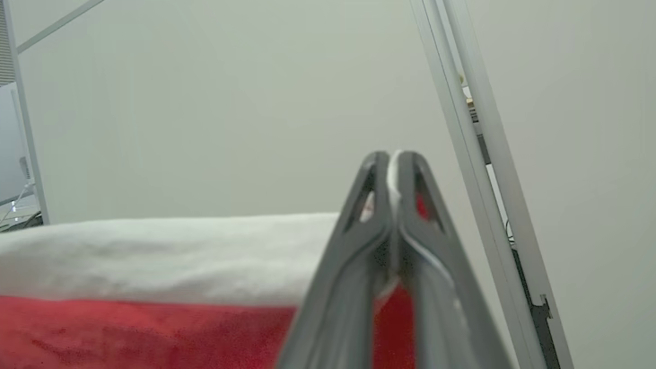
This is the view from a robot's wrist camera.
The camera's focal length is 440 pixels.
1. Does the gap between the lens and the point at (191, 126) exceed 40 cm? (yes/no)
yes
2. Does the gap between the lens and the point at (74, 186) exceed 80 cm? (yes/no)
yes
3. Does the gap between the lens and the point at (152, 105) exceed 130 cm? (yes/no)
no
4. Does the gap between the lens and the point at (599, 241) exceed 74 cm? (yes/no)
no
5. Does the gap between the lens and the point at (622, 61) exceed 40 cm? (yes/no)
yes
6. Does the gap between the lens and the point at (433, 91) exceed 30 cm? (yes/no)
yes
